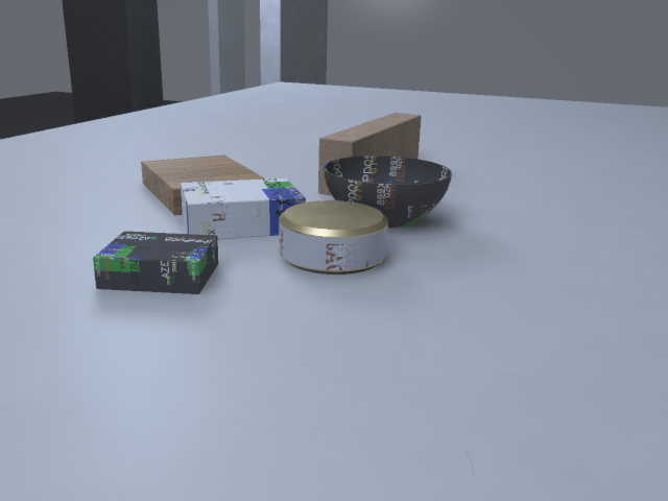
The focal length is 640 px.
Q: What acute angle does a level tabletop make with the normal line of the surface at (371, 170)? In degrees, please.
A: 19
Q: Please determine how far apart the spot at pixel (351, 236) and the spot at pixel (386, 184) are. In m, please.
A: 0.095
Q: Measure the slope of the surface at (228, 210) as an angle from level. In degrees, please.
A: 90
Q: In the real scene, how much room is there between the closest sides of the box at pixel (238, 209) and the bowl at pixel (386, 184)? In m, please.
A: 0.028
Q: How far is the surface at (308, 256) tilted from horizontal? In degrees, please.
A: 90
